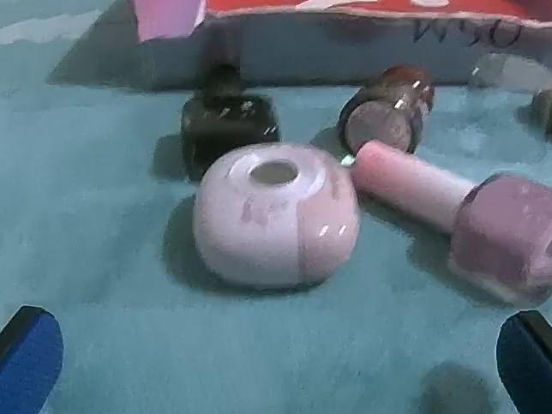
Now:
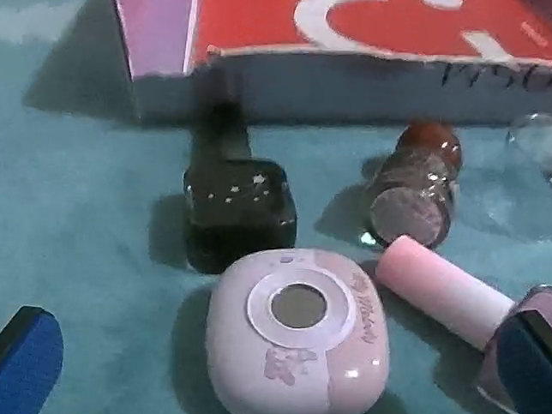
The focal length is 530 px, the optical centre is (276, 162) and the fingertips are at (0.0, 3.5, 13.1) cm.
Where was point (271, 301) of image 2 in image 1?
[251, 170]
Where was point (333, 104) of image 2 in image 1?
[322, 65]
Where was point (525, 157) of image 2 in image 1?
[499, 101]
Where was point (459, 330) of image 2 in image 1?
[427, 215]
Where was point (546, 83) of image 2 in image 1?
[513, 38]
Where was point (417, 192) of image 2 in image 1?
[385, 106]
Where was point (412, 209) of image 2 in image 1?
[383, 123]
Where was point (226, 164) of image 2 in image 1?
[221, 98]
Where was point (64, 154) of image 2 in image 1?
[82, 111]
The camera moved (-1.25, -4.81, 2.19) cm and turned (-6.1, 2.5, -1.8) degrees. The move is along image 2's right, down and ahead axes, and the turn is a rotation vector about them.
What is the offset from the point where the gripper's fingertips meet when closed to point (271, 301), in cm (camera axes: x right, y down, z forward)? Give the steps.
In image 1: (251, 170)
Lens distortion: small
Without the rotation = (251, 170) rotated by (6.1, -2.5, 1.8) degrees = (228, 112)
Disparity in y = 112 − 301 = -189 px
Pixels from centre = 112 − 162 = -50 px
Depth = (focal length × move down − pixels from centre × move ahead) / disparity = (530 × (-4.81) − (-50) × 2.19) / (-189) = (-2549.3 − (-109.5)) / (-189) = -2439.8 / (-189) = 12.9 cm
Right of the camera = (x − centre x) × depth / focal length = (271 − 276) × 12.9 / 530 = -0.1 cm
Down from the camera = (y − centre y) × depth / focal length = (301 − 162) × 12.9 / 530 = 3.4 cm
Offset = (right, down, depth) − fingertips = (-0.1, 3.4, 12.9) − (0.0, 3.5, 13.1) = (-0.1, -0.1, -0.2) cm
Between the fingers? yes
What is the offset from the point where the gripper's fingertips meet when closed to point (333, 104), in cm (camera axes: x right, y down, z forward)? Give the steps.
In image 1: (322, 65)
Lens distortion: small
Without the rotation = (322, 65) rotated by (6.1, -2.5, 1.8) degrees = (304, 7)
Disparity in y = 7 − 104 = -97 px
Pixels from centre = 7 − 162 = -155 px
Depth = (focal length × move down − pixels from centre × move ahead) / disparity = (530 × (-4.81) − (-155) × 2.19) / (-97) = (-2549.3 − (-339.45)) / (-97) = -2209.85 / (-97) = 22.8 cm
Right of the camera = (x − centre x) × depth / focal length = (333 − 276) × 22.8 / 530 = 2.5 cm
Down from the camera = (y − centre y) × depth / focal length = (104 − 162) × 22.8 / 530 = -2.5 cm
Offset = (right, down, depth) − fingertips = (2.5, -2.5, 22.8) − (0.0, 3.5, 13.1) = (2.5, -6.0, 9.7) cm
Between the fingers? no
